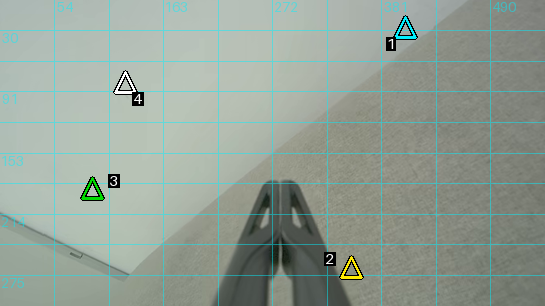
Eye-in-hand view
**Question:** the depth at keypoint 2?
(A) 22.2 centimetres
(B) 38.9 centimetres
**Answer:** (A) 22.2 centimetres

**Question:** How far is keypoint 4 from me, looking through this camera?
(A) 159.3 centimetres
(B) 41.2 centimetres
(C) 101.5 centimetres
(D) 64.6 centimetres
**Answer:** (D) 64.6 centimetres

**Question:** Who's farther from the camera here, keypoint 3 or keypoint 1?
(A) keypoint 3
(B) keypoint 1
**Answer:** (A) keypoint 3

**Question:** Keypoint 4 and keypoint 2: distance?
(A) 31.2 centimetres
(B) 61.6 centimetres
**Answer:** (B) 61.6 centimetres

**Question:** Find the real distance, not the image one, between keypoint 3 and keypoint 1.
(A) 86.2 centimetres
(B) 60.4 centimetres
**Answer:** (A) 86.2 centimetres

